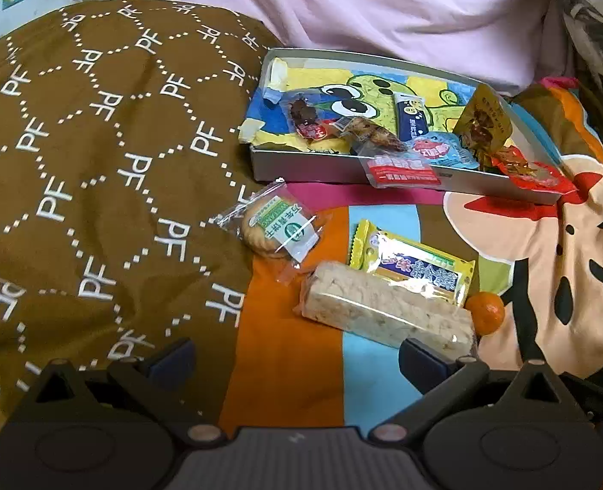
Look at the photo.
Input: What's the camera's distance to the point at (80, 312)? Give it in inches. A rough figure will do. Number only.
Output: 7
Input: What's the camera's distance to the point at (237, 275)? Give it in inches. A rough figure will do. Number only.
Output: 9
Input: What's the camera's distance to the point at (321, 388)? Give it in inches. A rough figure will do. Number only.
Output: 7
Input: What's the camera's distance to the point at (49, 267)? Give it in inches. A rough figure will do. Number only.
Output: 7
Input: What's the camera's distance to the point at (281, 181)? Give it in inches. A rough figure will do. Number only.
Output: 10
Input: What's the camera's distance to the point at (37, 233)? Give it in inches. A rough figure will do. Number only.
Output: 7
